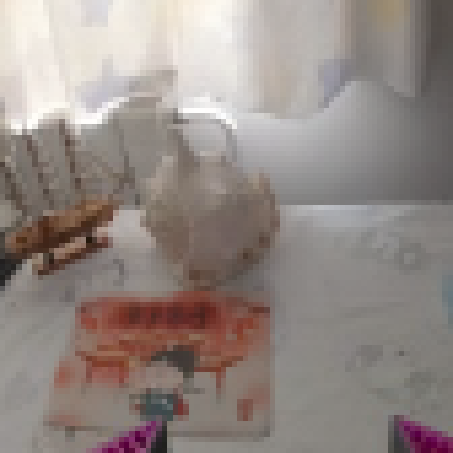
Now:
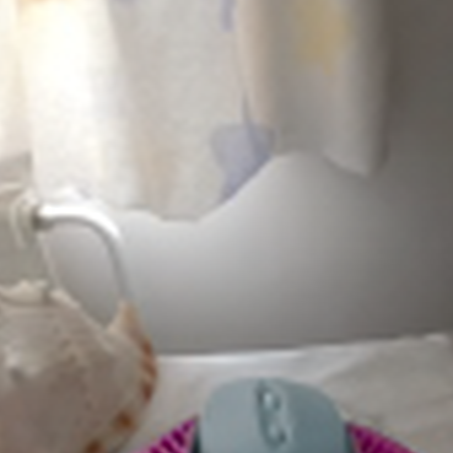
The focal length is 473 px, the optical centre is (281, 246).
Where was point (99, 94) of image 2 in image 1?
[239, 34]
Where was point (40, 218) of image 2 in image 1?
[179, 116]
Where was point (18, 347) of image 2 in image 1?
[218, 185]
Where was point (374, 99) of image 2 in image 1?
[421, 50]
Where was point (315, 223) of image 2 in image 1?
[373, 129]
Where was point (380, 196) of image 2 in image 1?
[420, 113]
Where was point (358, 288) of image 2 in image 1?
[401, 178]
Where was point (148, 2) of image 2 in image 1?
out of view
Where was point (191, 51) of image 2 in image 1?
[310, 14]
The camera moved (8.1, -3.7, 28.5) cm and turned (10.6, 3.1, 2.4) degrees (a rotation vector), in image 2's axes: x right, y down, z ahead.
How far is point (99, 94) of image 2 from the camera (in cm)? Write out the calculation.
In image 1: (239, 34)
Lens distortion: too large to triangulate
Depth by eye ≈ 48.0 cm
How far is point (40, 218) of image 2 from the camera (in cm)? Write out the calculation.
In image 1: (179, 116)
Lens distortion: too large to triangulate
Depth by eye ≈ 58.9 cm
